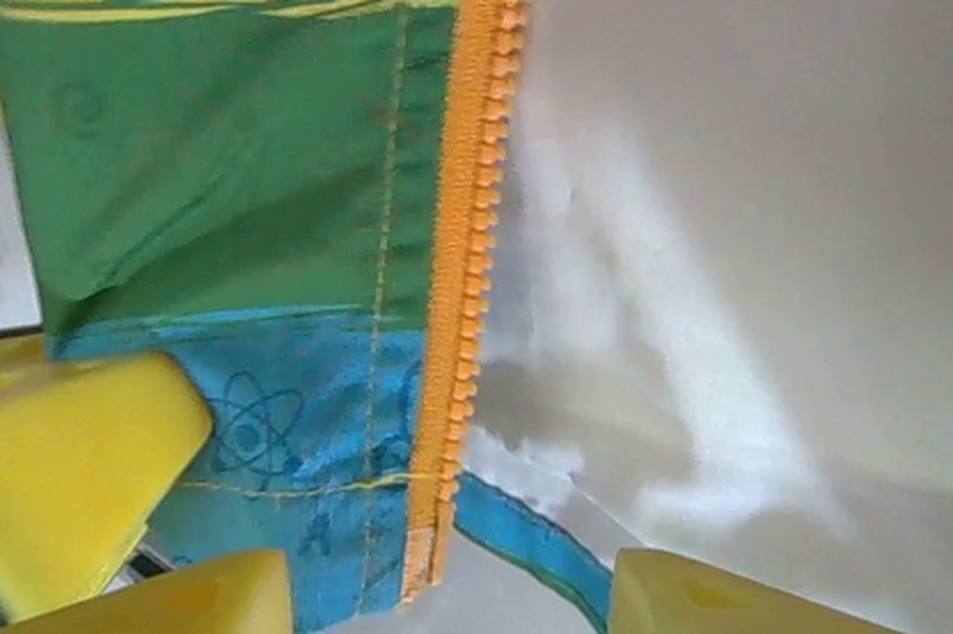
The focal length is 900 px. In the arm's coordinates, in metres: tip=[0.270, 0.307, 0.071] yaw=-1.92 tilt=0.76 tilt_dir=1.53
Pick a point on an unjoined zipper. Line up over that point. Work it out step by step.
Unjoined zipper: at (491, 136)
Where the gripper would land: (728, 325)
Gap right in the image ≈ -0.033 m
Gap up in the image ≈ 0.023 m
Image right, in the arm's axes = (cos(yaw), sin(yaw)) = (cos(-1.92), sin(-1.92)) = (-0.342, -0.940)
Image up, in the arm's axes = (-sin(yaw), cos(yaw)) = (0.940, -0.342)
Move = gap right · image right + gap up · image up = -0.033 · (-0.342, -0.940) + 0.023 · (0.940, -0.342) = (0.033, 0.023) m
Goal = tip + move = (0.270, 0.307) + (0.033, 0.023) = (0.303, 0.330) m
Length of the move = √(0.033² + 0.023²) = 0.040 m
Lined up before the move (within 0.02 m)? 0.040 ≥ 0.02, so no
